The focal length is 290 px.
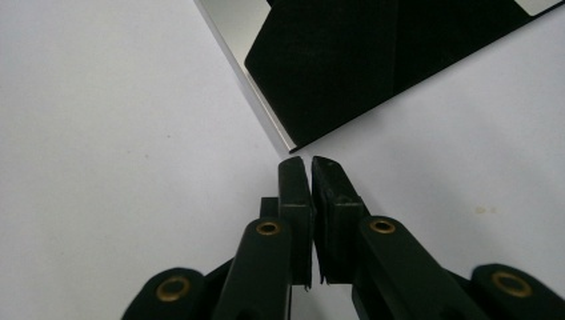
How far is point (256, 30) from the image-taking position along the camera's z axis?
147 mm

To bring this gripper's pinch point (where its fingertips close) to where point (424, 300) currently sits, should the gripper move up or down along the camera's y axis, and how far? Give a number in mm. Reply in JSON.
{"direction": "down", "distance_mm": 17}

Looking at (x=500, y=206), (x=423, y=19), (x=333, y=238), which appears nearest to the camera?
(x=333, y=238)

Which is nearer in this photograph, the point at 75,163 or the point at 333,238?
the point at 333,238

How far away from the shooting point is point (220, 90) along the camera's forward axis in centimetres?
14.1

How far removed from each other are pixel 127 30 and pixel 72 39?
30 mm

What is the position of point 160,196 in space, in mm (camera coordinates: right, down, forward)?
(-54, 17, 129)

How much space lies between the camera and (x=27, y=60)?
15.1 centimetres

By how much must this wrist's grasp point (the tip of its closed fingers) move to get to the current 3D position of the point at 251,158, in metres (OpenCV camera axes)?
(-0.023, -0.007, 0.019)

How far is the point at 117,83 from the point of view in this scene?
0.145 metres

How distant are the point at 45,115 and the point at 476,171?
204mm

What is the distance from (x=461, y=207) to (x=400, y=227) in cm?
7.0

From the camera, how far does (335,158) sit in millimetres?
129

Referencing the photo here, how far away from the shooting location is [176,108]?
0.140m

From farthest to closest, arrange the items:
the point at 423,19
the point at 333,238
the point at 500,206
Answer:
the point at 423,19
the point at 500,206
the point at 333,238

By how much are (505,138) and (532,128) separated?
1.3cm

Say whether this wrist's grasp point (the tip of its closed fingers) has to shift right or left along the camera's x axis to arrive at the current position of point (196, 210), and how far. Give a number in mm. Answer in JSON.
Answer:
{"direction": "left", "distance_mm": 46}

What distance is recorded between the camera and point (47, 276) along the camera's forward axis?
123mm

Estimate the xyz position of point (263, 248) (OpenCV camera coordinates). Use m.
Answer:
(-0.004, 0.019, 0.062)

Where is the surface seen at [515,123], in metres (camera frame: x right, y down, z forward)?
(0.105, -0.016, 0.129)

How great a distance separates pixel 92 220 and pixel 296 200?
103 millimetres

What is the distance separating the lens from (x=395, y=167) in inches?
4.99

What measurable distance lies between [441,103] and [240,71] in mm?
96

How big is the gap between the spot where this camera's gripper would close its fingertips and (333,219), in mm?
40

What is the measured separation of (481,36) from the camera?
0.449 ft

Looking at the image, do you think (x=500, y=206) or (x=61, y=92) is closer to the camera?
(x=500, y=206)

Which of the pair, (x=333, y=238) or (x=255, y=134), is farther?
(x=255, y=134)
